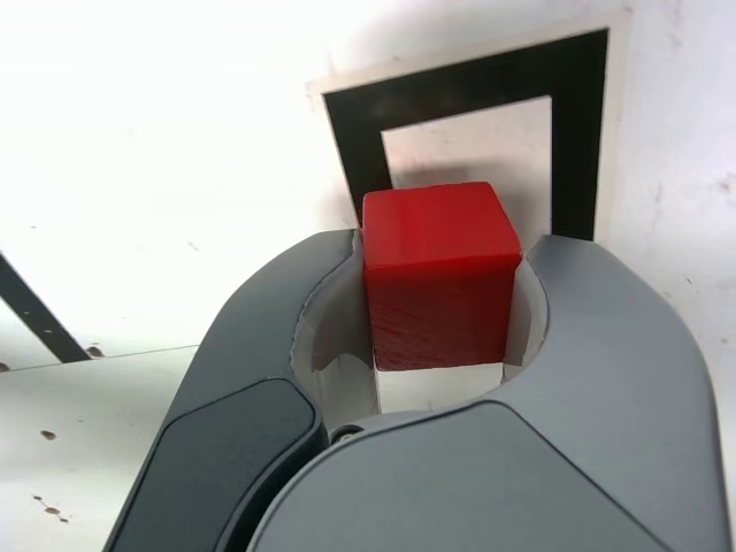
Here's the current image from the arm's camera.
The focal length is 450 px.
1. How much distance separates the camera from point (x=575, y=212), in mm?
around 184 millimetres
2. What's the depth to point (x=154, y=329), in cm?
around 23.5 centimetres
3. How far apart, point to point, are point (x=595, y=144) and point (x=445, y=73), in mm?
around 63 millimetres
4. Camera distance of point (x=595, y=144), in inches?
around 6.6 inches
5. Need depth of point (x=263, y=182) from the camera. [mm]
around 182 millimetres
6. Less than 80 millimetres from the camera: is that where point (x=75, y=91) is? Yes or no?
no
